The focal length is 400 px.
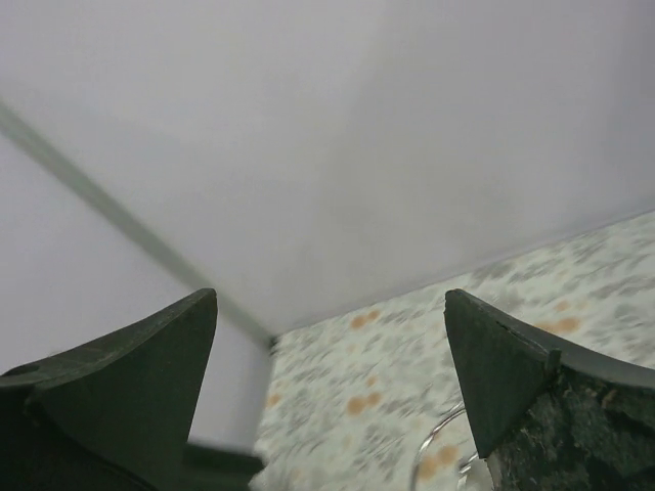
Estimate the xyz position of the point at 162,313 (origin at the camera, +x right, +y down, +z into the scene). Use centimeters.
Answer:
(-4.9, 1.9, 11.7)

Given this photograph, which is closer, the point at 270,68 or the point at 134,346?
the point at 134,346

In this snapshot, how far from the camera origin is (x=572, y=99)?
1.932ft

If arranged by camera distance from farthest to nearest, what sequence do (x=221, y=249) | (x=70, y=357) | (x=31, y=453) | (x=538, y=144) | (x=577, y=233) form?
(x=221, y=249) > (x=577, y=233) > (x=538, y=144) > (x=70, y=357) > (x=31, y=453)

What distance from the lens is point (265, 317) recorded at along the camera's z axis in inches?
40.53

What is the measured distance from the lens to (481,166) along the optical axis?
678mm

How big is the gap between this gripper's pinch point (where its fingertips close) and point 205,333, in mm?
45

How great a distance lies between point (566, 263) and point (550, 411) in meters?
0.739

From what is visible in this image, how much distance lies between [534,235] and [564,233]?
0.051 m

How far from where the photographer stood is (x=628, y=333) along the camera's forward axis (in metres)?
0.576

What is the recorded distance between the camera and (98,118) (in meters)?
0.694

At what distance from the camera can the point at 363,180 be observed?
72.1 centimetres

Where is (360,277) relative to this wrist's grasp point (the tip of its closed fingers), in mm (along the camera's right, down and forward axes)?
(66, 42, 741)

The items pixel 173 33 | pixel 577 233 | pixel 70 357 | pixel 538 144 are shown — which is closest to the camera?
pixel 70 357

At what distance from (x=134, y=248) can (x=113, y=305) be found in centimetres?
13.8

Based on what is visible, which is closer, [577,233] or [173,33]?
[173,33]

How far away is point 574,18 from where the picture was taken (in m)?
0.521

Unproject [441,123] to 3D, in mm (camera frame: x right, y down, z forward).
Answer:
(176, -202, 635)

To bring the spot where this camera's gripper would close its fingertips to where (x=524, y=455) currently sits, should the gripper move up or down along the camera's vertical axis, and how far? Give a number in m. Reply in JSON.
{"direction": "down", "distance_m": 0.027}

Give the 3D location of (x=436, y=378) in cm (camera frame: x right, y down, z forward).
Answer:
(18.6, 22.7, 70.5)

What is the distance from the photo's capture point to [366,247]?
2.720ft

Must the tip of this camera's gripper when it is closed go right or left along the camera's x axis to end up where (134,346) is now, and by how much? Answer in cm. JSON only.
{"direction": "left", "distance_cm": 4.5}

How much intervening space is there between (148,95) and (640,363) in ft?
2.758

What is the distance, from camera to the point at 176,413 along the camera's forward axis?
11.3 centimetres

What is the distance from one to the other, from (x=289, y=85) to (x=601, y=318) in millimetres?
604

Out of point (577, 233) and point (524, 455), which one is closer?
point (524, 455)

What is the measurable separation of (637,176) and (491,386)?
743 mm
